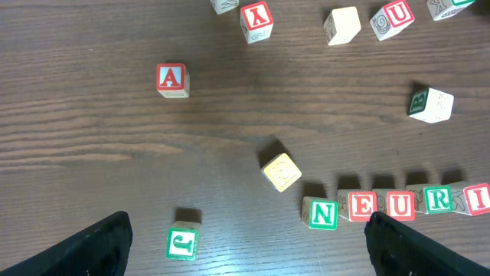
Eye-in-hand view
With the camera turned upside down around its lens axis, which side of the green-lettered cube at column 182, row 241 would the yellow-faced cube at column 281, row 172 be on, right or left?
left
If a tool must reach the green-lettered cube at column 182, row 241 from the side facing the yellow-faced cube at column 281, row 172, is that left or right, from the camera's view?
right
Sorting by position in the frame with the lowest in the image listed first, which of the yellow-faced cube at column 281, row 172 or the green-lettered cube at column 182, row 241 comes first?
the green-lettered cube
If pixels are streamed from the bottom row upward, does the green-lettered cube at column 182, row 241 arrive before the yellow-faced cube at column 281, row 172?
yes
